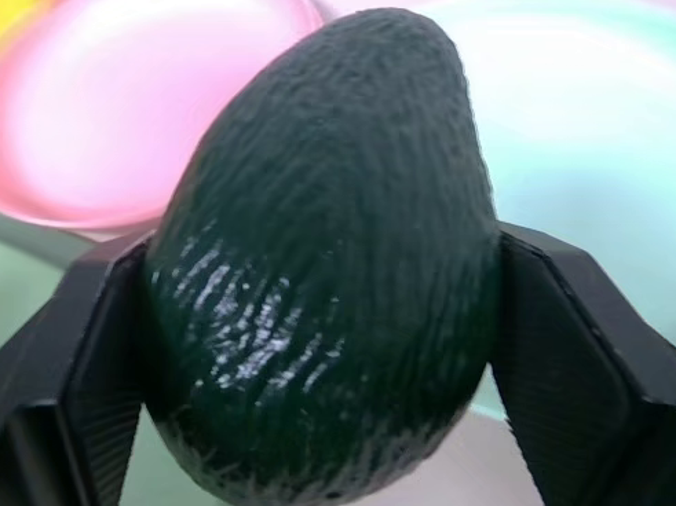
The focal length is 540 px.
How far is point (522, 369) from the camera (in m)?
0.079
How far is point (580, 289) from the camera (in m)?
0.069
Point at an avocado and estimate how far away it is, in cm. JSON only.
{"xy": [320, 275], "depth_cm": 6.8}
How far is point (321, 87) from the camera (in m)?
0.083
